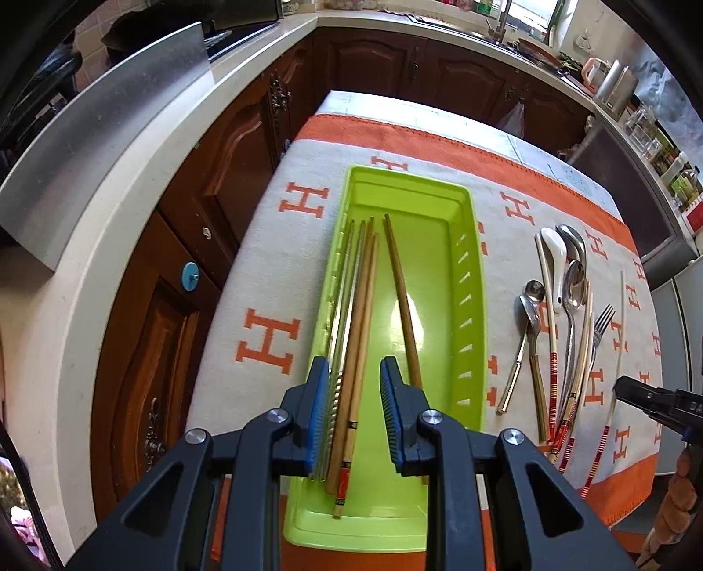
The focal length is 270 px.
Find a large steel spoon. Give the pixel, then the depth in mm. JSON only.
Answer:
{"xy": [574, 285], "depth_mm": 230}

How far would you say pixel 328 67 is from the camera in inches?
26.07

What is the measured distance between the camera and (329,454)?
170mm

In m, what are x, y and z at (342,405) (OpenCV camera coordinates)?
(-0.005, 0.077, 0.183)

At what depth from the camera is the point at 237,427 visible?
177 millimetres

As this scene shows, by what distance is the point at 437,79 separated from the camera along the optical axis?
2.162 ft

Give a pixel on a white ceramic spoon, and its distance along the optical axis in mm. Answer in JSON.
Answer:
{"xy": [556, 254], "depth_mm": 247}

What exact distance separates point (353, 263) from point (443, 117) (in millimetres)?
356

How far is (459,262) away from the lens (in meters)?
0.227

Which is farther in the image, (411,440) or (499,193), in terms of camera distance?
(499,193)

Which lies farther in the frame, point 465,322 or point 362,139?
point 362,139

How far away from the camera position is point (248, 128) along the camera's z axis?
0.383 metres

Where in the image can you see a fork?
(602, 320)

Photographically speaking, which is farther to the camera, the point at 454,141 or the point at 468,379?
the point at 454,141

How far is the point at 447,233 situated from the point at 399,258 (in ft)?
0.205

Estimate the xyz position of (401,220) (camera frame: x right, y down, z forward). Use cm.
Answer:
(5.1, -7.6, 25.7)

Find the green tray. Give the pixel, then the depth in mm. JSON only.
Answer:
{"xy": [472, 272], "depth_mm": 202}

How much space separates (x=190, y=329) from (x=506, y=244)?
1.332 feet

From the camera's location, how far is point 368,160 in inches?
11.65

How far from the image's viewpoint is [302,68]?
558 mm

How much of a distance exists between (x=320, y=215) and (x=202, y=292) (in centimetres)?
20.2
